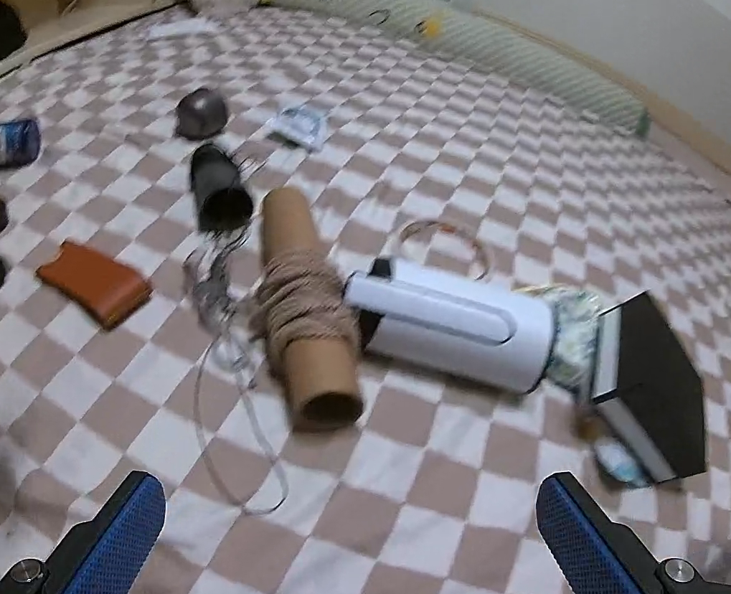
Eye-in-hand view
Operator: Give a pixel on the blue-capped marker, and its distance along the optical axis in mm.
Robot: not in the image
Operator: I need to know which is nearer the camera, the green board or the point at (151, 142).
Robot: can't see any green board
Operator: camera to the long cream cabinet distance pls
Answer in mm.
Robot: not in view
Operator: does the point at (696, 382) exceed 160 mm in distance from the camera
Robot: yes
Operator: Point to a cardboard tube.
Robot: (323, 371)
